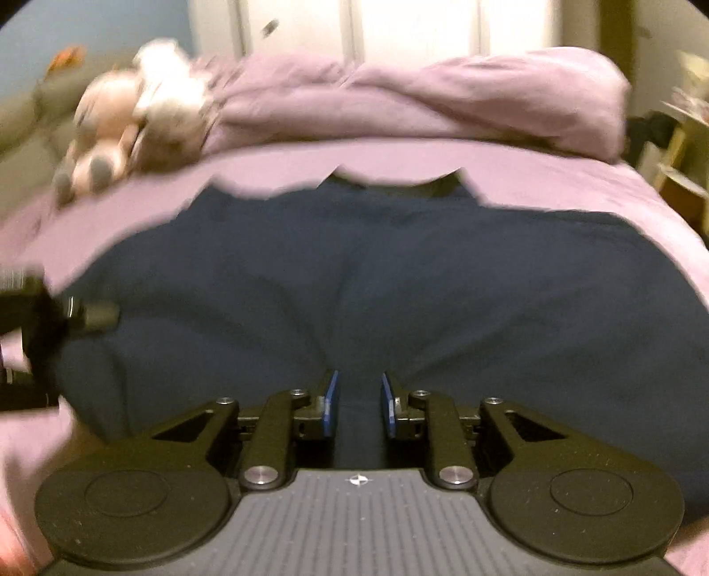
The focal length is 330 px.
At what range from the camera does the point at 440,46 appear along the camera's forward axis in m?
1.532

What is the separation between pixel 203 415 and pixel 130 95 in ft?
3.508

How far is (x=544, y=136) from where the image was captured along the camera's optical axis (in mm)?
540

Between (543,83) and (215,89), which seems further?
(215,89)

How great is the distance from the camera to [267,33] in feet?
5.360

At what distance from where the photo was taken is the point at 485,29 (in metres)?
1.369

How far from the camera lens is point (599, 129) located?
1.543 ft

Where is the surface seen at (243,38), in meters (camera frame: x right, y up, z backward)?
(-0.812, 1.839, -1.666)

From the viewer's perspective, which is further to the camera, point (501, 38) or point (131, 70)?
point (501, 38)

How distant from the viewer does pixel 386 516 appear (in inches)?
1.87

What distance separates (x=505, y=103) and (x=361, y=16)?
1.696 m

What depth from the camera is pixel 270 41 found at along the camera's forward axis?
1.677 metres

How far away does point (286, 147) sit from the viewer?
26.71 inches

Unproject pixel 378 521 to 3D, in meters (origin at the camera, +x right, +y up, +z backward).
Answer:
(0.003, -0.037, -0.046)

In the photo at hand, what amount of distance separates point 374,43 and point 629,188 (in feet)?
6.107

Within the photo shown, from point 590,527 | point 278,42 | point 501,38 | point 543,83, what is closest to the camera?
point 590,527

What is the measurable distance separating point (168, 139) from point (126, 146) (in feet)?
0.696

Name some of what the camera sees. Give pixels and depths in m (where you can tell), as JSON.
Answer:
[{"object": "rumpled purple duvet", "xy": [443, 102], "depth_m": 0.579}, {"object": "purple bed", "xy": [554, 186], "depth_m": 0.438}, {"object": "large dark navy garment", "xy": [399, 284]}, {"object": "small side table", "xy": [683, 146]}]
